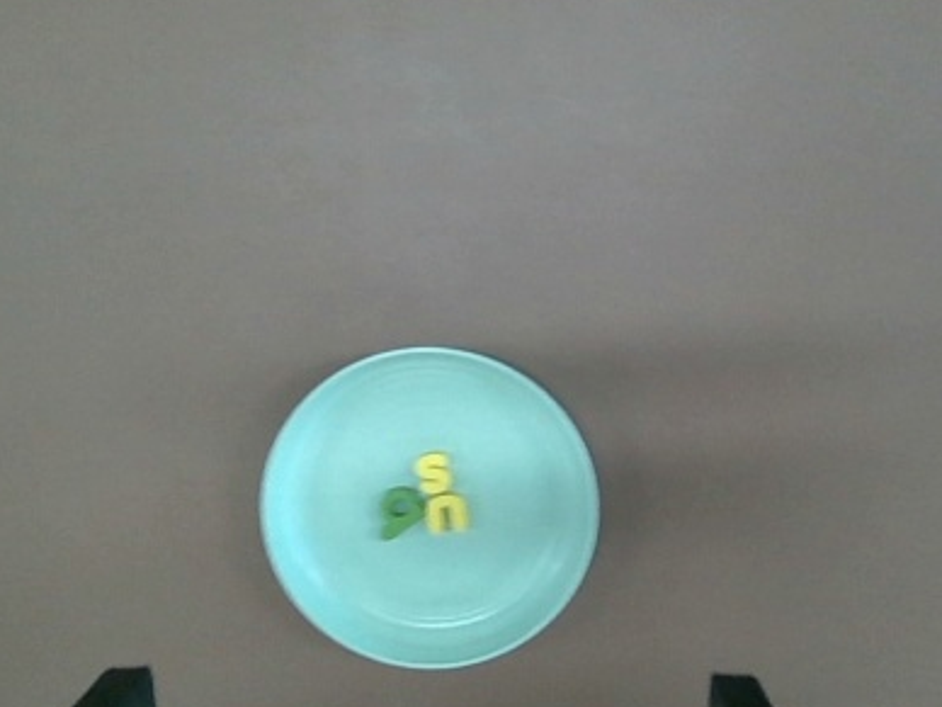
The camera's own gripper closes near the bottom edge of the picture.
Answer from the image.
**The blue plate @ (430, 496), left or right of the fingertips, and how much?
(1) 3 centimetres right (2) 3 centimetres left**
(2) 3 centimetres left

**The blue plate @ (430, 496) — how far ahead of the fingertips along the approach axis?
(1) 83 centimetres (2) 41 centimetres**
(2) 41 centimetres

